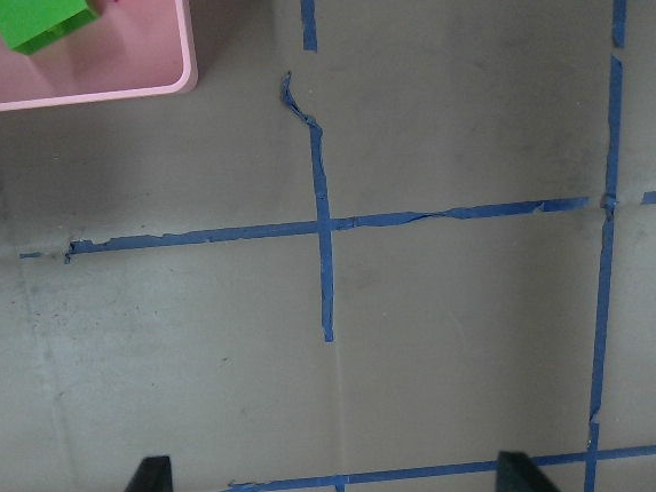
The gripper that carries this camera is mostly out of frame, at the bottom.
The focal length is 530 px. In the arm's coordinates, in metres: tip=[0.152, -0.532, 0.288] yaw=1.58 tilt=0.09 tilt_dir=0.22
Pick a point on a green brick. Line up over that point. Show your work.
Green brick: at (29, 23)
Spot straight below the gripper: (300, 280)
Gap right in the image ≈ -0.183 m
Gap up in the image ≈ 0.194 m
Image right, in the arm's axes = (cos(yaw), sin(yaw)) = (cos(1.58), sin(1.58)) = (-0.009, 1.000)
Image up, in the arm's axes = (-sin(yaw), cos(yaw)) = (-1.000, -0.009)
Move = gap right * image right + gap up * image up = -0.183 * (-0.009, 1.000) + 0.194 * (-1.000, -0.009) = (-0.192, -0.185) m
New position = tip + move = (0.152, -0.532) + (-0.192, -0.185) = (-0.040, -0.717) m
Distance to move = sqrt((-0.192)^2 + (-0.185)^2) = 0.267 m
Lined up before the move (within 0.02 m)? 0.267 >= 0.02, so no
